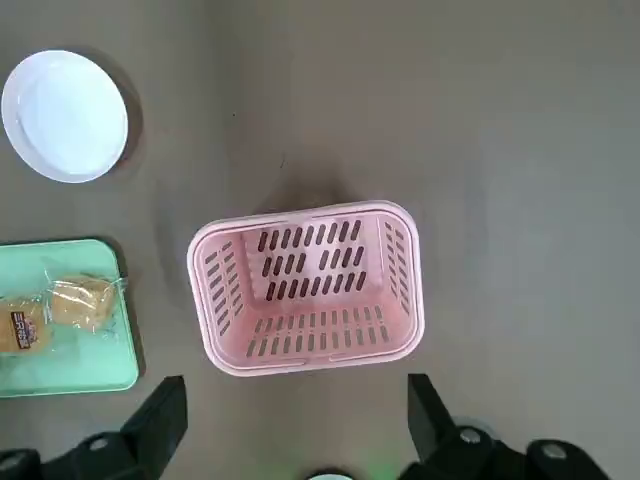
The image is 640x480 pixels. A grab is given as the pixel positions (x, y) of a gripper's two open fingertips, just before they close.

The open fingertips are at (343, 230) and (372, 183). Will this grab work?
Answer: Yes

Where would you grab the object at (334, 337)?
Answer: [[295, 199], [299, 228]]

